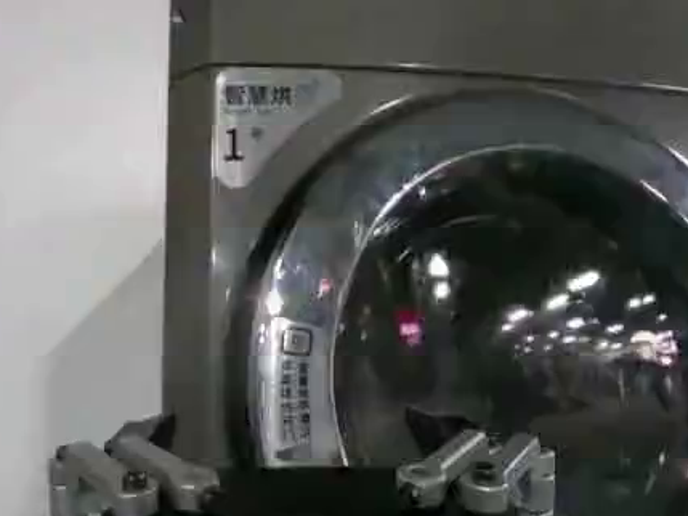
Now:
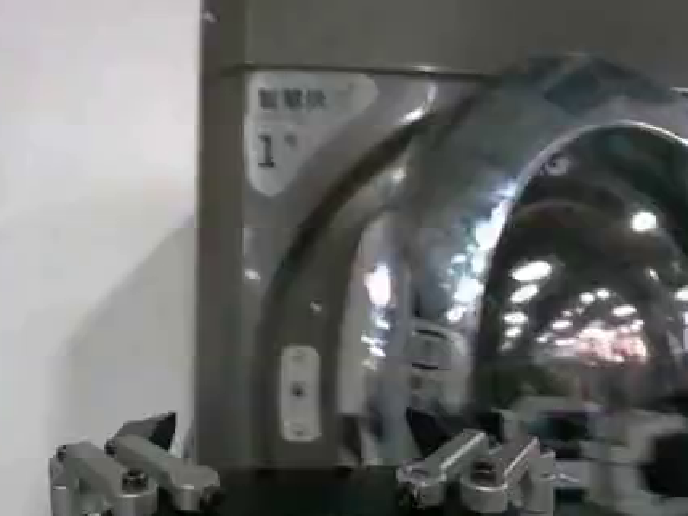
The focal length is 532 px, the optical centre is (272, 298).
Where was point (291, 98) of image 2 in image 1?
[256, 94]
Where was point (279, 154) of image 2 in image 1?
[245, 147]
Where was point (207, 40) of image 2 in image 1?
[174, 42]
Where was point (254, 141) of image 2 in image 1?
[219, 135]
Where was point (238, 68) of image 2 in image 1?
[203, 66]
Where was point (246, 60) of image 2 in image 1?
[211, 58]
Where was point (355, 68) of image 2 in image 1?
[319, 65]
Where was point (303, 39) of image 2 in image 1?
[268, 37]
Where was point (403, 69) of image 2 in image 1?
[370, 66]
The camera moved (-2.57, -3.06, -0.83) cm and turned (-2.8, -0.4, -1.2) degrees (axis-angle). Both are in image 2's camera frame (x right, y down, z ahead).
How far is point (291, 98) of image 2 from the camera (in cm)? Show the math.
Same point in image 1: (256, 94)
Lens distortion: small
Without the rotation = (256, 94) rotated by (2.8, 0.4, 1.2) degrees = (264, 63)
Parallax in y = 63 - 98 = -35 px
Pixels from centre = 63 - 298 = -235 px
Depth = (focal length * move down - pixels from centre * move ahead) / parallax = (532 * (-3.06) - (-235) * (-0.83)) / (-35) = (-1627.92 - 195.05) / (-35) = -1822.97 / (-35) = 52.1 cm
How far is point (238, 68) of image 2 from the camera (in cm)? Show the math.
Same point in image 1: (203, 66)
Lens distortion: small
Without the rotation = (203, 66) rotated by (2.8, 0.4, 1.2) degrees = (210, 33)
Parallax in y = 33 - 68 = -35 px
Pixels from centre = 33 - 298 = -265 px
Depth = (focal length * move down - pixels from centre * move ahead) / parallax = (532 * (-3.06) - (-265) * (-0.83)) / (-35) = (-1627.92 - 219.95) / (-35) = -1847.87 / (-35) = 52.8 cm
